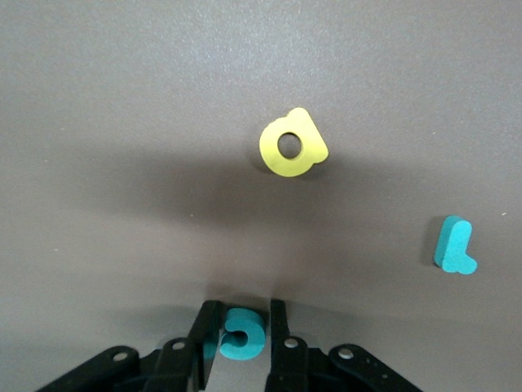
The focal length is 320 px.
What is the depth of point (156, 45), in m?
0.13
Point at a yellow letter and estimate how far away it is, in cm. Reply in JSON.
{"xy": [298, 122], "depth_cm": 12.8}
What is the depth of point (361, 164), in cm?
13.8
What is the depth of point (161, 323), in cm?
15.7
